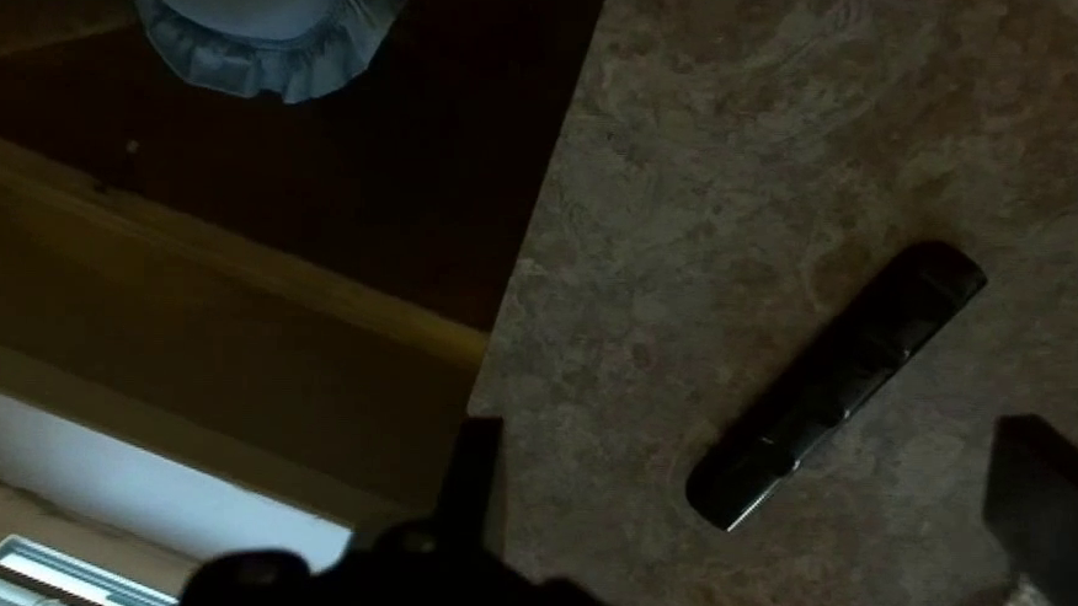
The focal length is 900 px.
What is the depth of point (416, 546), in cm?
11.3
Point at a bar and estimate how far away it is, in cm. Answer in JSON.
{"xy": [836, 387], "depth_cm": 52.9}
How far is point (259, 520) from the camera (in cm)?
71.7
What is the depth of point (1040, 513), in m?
0.143
